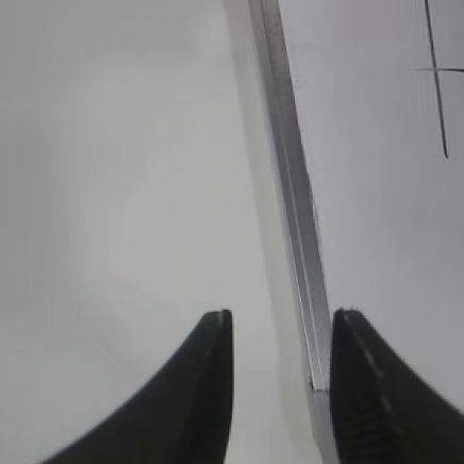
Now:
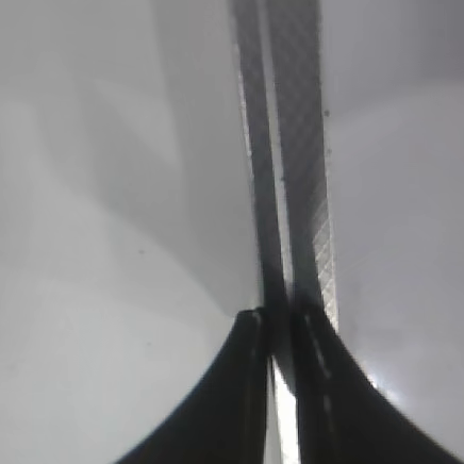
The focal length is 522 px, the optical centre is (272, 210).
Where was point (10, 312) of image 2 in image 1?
[157, 53]
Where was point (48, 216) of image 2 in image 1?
[175, 14]
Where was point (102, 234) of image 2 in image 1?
[194, 21]
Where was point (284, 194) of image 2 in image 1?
[259, 1]
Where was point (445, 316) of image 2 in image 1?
[325, 49]
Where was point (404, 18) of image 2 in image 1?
out of view
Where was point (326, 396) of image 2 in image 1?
on the gripper
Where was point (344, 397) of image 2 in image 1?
on the gripper
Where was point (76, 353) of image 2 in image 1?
[181, 71]
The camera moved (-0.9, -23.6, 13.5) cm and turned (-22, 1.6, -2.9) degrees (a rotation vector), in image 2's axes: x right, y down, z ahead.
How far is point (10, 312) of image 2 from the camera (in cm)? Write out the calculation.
In image 1: (157, 53)
Lens distortion: small
With the camera's turn undone = (157, 53) rotated by (22, -1.6, 2.9) degrees = (129, -219)
Shift in y = -219 − 312 = -531 px
Pixels from centre = -219 − 210 = -429 px
Depth = (focal length × move down − pixels from centre × move ahead) / shift = (522 × (-23.6) − (-429) × 13.5) / (-531) = (-12319.2 − (-5791.5)) / (-531) = -6527.7 / (-531) = 12.3 cm
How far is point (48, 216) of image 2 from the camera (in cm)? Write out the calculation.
In image 1: (175, 14)
Lens distortion: small
With the camera's turn undone = (175, 14) rotated by (22, -1.6, 2.9) degrees = (150, -279)
Shift in y = -279 − 216 = -495 px
Pixels from centre = -279 − 210 = -489 px
Depth = (focal length × move down − pixels from centre × move ahead) / shift = (522 × (-23.6) − (-489) × 13.5) / (-495) = (-12319.2 − (-6601.5)) / (-495) = -5717.7 / (-495) = 11.6 cm
